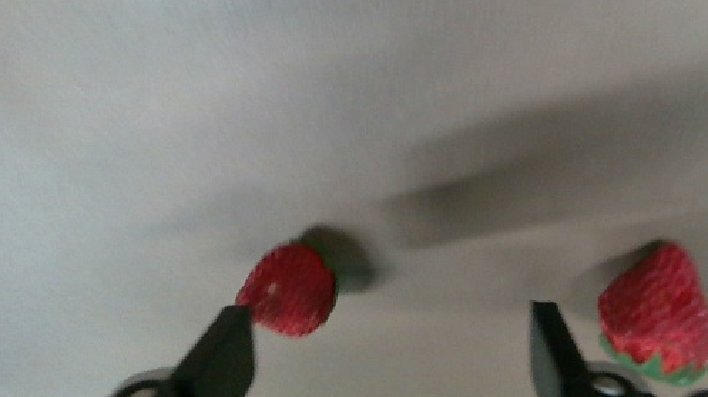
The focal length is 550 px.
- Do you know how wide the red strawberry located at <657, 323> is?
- 3.1 centimetres
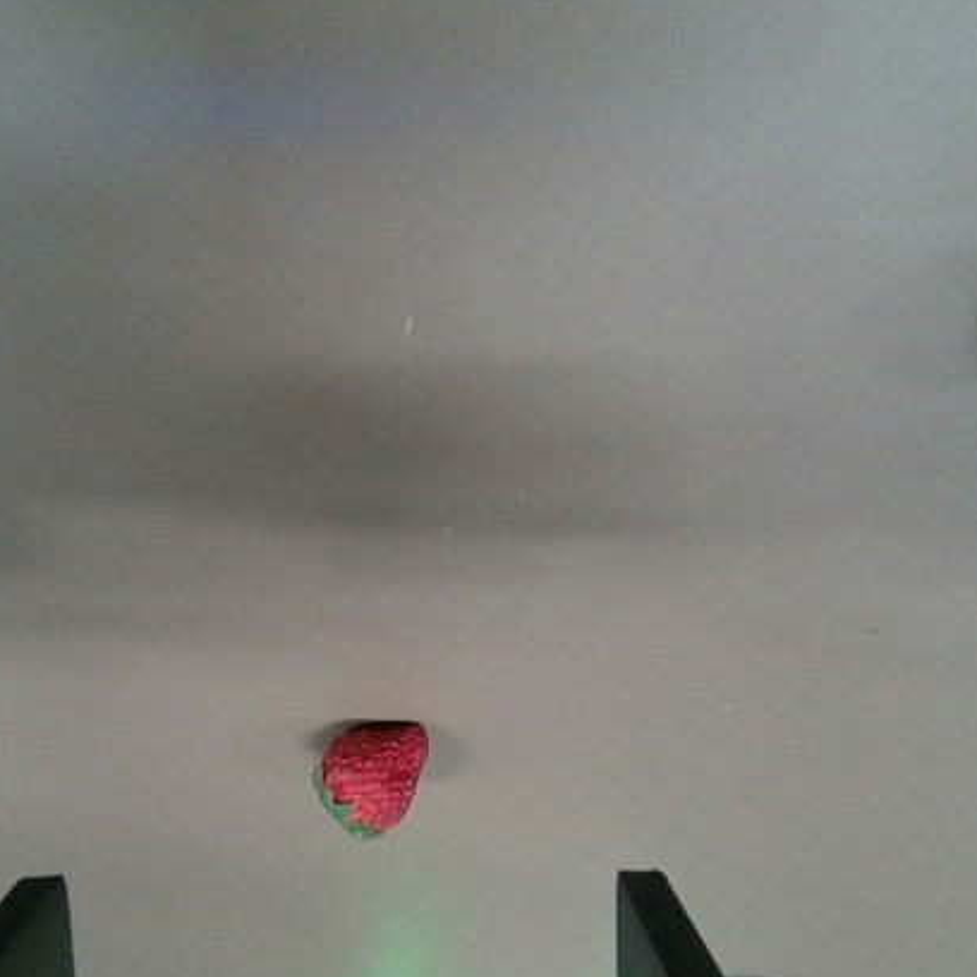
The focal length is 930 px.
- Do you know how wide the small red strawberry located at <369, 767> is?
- 3.0 centimetres
